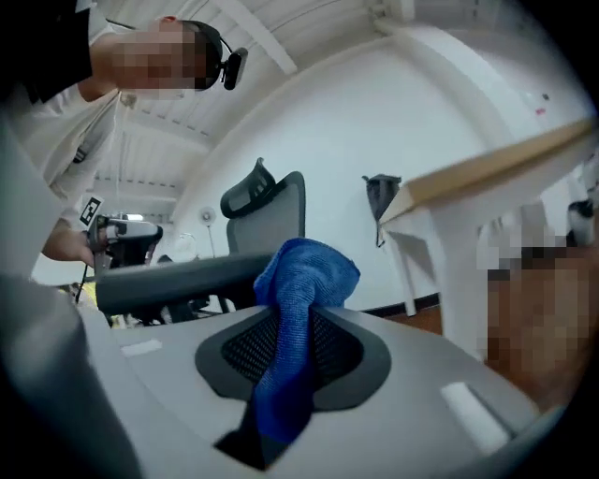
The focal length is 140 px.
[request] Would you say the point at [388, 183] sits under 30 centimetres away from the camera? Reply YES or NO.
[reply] NO.
